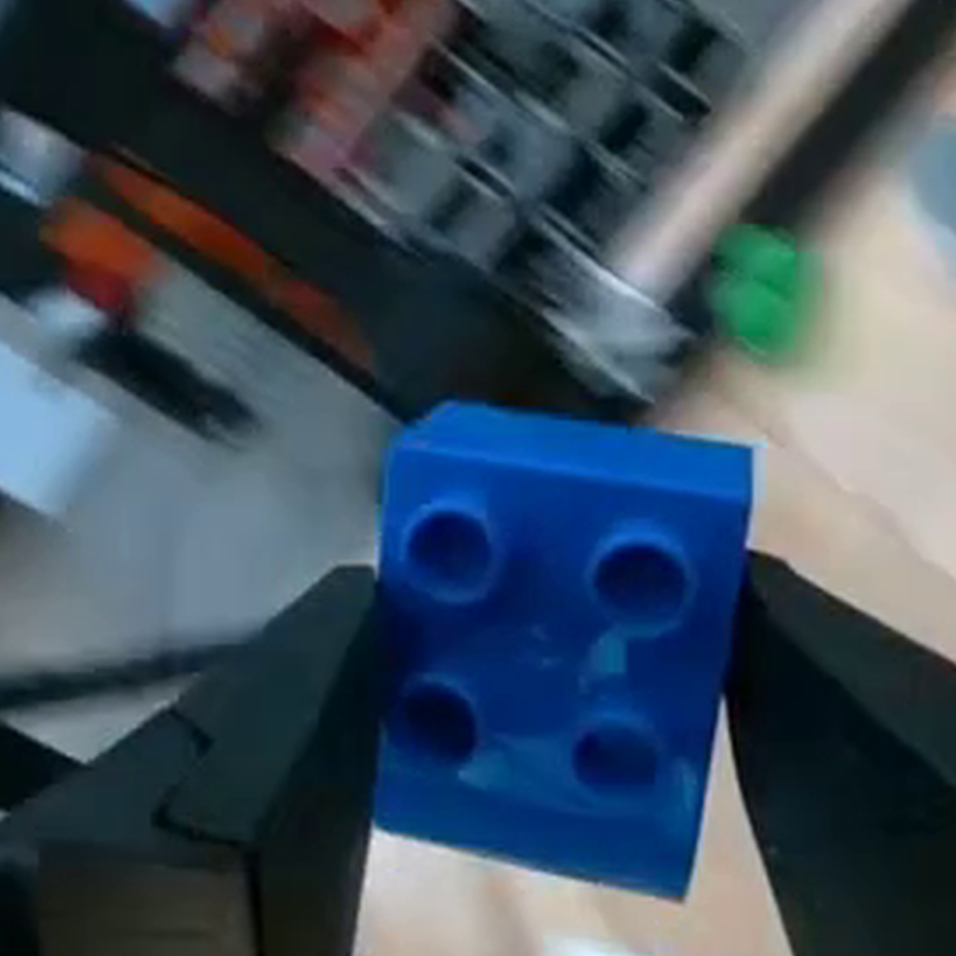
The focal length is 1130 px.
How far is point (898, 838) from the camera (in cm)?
7.0
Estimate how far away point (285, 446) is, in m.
4.032
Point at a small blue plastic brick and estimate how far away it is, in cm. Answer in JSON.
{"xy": [565, 527], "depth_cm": 9.5}
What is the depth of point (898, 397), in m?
0.502
